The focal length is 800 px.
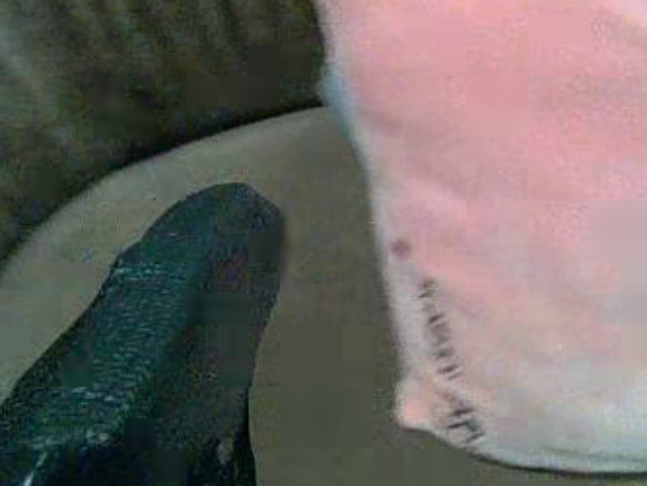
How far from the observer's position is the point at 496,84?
341 millimetres

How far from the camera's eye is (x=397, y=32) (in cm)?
35.4

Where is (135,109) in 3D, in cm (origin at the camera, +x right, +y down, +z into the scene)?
(-15.6, -11.3, 67.9)

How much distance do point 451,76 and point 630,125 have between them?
0.082 metres

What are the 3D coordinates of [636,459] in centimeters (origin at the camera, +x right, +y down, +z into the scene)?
(16.6, 11.5, 41.4)

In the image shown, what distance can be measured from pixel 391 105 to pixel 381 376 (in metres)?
0.201

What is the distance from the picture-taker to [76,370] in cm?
6.9

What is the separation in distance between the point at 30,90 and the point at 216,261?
60.1 centimetres

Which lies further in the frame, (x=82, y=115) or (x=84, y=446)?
(x=82, y=115)

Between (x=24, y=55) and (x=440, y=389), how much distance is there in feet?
1.341

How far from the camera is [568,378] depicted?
391 mm

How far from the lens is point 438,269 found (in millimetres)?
401

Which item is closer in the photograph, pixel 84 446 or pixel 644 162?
pixel 84 446

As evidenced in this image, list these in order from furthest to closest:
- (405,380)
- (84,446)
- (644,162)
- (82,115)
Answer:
(82,115) > (405,380) > (644,162) > (84,446)

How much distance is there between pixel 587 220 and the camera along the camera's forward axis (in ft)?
1.142

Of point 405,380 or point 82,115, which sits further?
point 82,115

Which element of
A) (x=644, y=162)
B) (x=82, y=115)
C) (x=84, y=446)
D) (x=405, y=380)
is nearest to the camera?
(x=84, y=446)

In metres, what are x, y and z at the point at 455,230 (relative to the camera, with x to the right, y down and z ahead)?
(0.066, -0.006, 0.386)

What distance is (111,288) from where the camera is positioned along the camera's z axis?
3.03 inches

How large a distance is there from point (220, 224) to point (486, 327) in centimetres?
33.0

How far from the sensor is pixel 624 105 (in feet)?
1.044

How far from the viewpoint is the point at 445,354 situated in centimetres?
42.2

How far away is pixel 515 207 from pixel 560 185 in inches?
0.97
